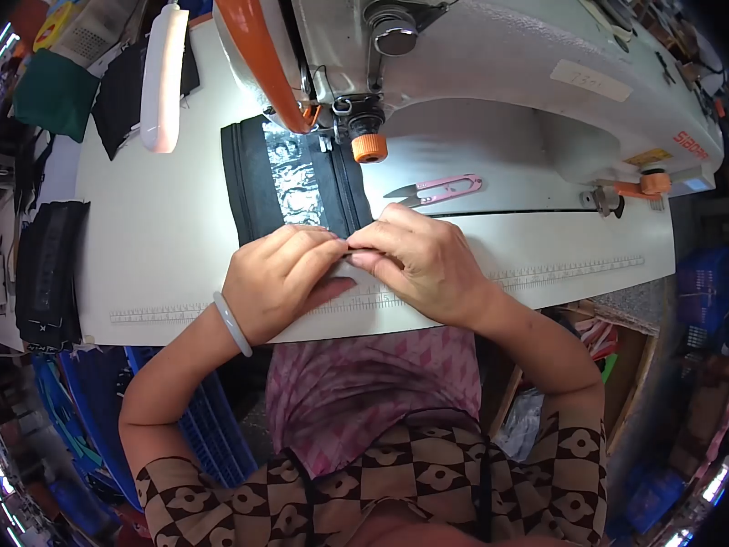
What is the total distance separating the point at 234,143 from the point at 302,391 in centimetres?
37.7

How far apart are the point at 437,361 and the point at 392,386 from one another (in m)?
0.101

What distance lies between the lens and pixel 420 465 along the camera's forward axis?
8.91 inches

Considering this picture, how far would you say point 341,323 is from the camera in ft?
0.919

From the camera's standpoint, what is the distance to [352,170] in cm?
27.2

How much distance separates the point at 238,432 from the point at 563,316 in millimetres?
978

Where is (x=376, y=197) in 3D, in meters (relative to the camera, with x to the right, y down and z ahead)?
(0.012, -0.076, 0.276)

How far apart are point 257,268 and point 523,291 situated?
27.4cm

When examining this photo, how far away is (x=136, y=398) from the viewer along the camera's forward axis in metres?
0.206

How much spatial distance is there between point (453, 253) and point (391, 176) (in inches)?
4.52

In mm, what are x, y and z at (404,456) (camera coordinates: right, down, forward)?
(44, 188, 243)

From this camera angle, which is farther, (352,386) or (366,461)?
(352,386)

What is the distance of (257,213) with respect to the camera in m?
0.267

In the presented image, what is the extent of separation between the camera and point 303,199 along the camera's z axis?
268 mm

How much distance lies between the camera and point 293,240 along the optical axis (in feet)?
0.696

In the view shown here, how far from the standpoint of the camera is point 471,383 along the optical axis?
0.483 meters

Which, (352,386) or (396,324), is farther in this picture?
(352,386)

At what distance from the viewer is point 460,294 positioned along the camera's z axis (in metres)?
0.209

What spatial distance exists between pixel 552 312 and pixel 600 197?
1.456 feet

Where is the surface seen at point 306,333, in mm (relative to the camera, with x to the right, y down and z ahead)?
(-60, 63, 284)
